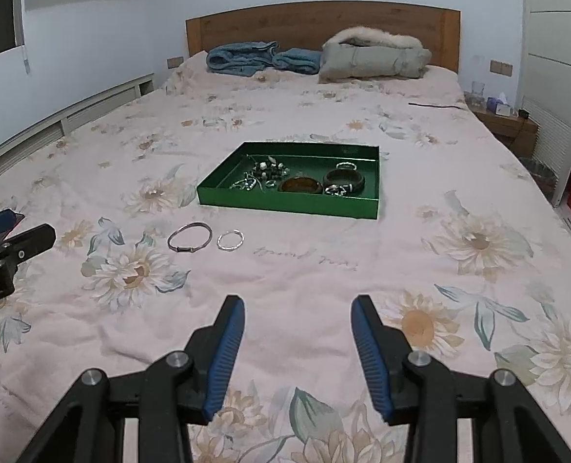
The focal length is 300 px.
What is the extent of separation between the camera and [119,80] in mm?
1816

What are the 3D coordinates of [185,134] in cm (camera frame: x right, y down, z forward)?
(-30.8, -29.4, 84.3)

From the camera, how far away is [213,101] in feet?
3.99

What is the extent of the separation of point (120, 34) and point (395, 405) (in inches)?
100.34

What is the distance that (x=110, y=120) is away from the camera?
46.68 inches

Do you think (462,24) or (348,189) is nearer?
(348,189)

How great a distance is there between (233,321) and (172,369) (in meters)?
0.04

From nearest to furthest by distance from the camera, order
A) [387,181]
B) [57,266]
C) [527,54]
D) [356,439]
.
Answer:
[356,439] → [57,266] → [387,181] → [527,54]

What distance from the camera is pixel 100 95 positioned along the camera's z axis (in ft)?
5.55

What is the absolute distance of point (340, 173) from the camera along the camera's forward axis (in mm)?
542

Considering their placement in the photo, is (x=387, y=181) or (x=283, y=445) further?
(x=387, y=181)

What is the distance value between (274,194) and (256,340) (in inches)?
9.32

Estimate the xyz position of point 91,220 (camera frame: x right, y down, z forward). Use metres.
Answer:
(-0.371, -0.018, 0.487)

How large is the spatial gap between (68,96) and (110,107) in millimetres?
403

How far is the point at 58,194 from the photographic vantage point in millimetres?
614

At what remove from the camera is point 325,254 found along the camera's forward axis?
379 millimetres

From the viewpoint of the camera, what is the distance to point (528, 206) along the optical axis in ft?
1.37

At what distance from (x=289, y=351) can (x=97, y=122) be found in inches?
56.10

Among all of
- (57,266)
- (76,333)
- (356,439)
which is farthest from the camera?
(57,266)

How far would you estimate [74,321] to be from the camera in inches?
12.13

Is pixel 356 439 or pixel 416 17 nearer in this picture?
pixel 356 439

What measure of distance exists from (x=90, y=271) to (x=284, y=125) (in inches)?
25.16

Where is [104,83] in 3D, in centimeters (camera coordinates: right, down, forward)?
(-133.4, -105.3, 169.0)
